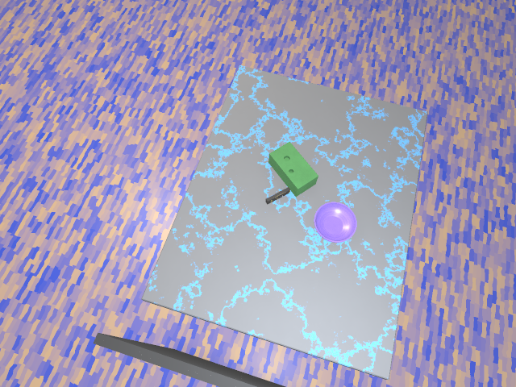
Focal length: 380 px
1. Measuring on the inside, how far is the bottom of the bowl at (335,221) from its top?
2.5 cm.
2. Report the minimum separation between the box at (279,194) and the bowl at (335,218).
8.7 cm.
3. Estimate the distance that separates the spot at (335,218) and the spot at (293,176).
15.2 cm.
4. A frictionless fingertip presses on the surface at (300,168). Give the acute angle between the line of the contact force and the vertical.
0°.
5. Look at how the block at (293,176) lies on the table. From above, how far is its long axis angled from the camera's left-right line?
55°.
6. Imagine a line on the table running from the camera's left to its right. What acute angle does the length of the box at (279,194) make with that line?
30°.
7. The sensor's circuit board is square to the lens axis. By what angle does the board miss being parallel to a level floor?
24°.
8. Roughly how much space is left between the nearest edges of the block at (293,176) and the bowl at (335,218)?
6.3 cm.
